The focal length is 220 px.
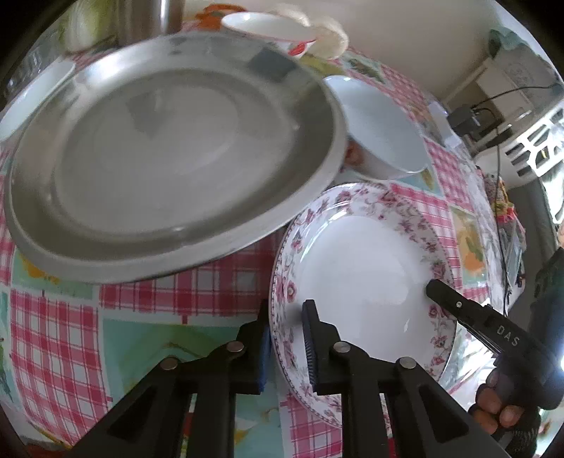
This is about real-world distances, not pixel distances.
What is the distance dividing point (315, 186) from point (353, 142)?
6.5cm

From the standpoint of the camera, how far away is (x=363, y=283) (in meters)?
0.15

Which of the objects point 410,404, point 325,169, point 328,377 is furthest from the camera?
point 325,169

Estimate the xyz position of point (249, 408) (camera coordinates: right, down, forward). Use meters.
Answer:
(-0.024, 0.104, 0.111)

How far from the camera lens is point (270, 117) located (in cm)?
13.9

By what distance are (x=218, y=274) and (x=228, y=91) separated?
143mm

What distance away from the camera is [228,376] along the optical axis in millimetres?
61

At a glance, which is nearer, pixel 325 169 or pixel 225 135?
pixel 325 169

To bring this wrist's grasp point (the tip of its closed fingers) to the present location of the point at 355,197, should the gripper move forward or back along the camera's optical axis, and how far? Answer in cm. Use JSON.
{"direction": "forward", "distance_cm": 2.3}

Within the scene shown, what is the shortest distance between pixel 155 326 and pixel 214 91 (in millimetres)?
177

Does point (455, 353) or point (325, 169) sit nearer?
point (325, 169)

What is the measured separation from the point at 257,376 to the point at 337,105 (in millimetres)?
159

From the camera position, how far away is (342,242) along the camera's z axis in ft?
0.51

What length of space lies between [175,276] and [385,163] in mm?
157

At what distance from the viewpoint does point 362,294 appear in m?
0.15

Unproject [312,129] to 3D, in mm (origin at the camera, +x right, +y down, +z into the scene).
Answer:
(17, -78, 126)

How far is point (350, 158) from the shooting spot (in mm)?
142

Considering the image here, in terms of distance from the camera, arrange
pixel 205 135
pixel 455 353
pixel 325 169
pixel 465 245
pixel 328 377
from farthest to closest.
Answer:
pixel 465 245, pixel 455 353, pixel 205 135, pixel 325 169, pixel 328 377

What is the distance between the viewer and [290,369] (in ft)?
0.33

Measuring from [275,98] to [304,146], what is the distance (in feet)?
0.21

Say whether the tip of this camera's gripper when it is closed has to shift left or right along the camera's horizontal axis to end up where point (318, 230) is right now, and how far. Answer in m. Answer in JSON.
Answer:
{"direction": "right", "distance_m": 0.023}

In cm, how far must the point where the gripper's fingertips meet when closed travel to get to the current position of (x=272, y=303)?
2.9

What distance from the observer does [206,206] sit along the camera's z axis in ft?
0.35

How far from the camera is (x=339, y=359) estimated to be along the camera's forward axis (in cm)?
7.2

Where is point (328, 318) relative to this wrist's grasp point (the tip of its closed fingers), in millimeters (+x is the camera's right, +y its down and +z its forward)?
(29, 12, 7)

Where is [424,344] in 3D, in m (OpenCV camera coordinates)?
(0.120, 0.083, 0.147)

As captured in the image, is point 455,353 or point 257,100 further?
point 455,353
